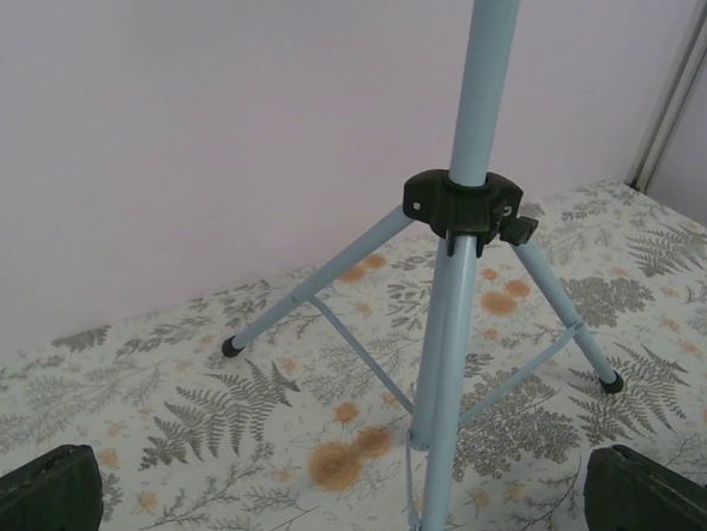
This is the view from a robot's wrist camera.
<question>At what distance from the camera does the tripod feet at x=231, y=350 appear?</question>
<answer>51.9 cm</answer>
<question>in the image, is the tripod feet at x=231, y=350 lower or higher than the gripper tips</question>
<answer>Higher</answer>
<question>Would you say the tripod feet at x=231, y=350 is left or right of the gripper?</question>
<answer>Left</answer>
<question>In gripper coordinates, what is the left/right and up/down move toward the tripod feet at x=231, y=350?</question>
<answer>Left by 10.9 cm, down by 20.6 cm</answer>
